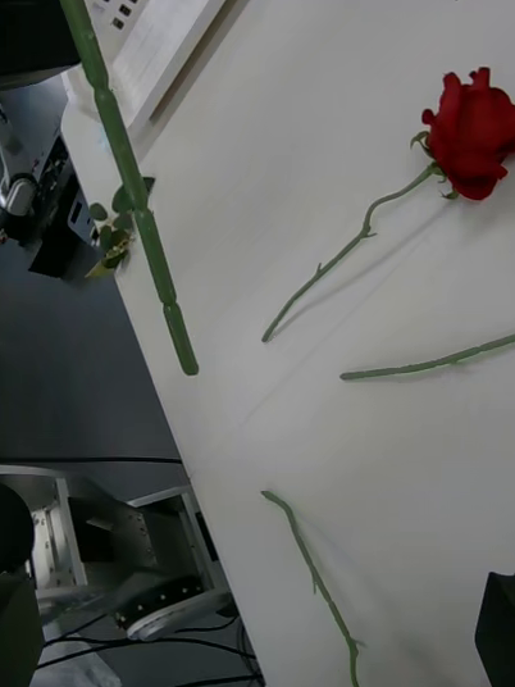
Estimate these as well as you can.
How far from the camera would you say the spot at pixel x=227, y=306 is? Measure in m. 0.60 m
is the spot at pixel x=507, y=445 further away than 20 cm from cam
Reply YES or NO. YES
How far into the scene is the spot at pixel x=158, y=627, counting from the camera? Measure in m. 0.72 m
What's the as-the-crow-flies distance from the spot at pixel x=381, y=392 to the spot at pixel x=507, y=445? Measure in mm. 110 mm
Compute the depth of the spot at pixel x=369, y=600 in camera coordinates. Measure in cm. 42 cm
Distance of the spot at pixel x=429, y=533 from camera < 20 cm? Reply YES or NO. NO
